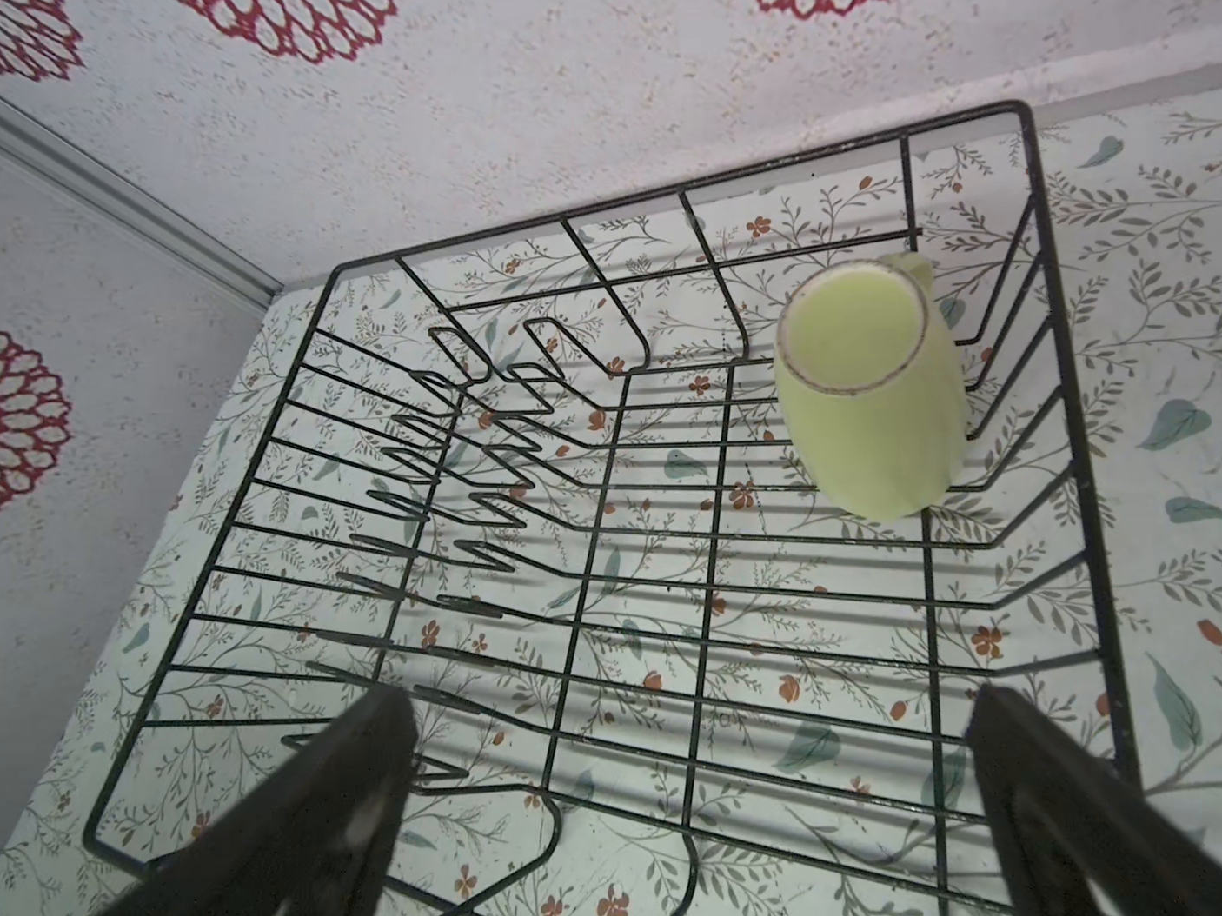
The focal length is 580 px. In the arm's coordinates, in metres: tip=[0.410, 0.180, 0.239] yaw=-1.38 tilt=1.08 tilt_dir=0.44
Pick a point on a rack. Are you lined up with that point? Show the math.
Rack: at (530, 527)
Where the gripper would land if lowered vertically: (892, 753)
Error right in the image: about -0.218 m
Error up in the image: about 0.131 m
Image right, in the arm's axes = (cos(yaw), sin(yaw)) = (cos(-1.38), sin(-1.38)) = (0.190, -0.982)
Image up, in the arm's axes = (-sin(yaw), cos(yaw)) = (0.982, 0.190)
Move = error right * image right + error up * image up = -0.218 * (0.190, -0.982) + 0.131 * (0.982, 0.190) = (0.087, 0.239) m
Target = tip + move = (0.410, 0.180) + (0.087, 0.239) = (0.497, 0.419) m
Distance to move = sqrt(0.087^2 + 0.239^2) = 0.254 m
Lined up (within 0.02 m)? 0.254 >= 0.02, so no
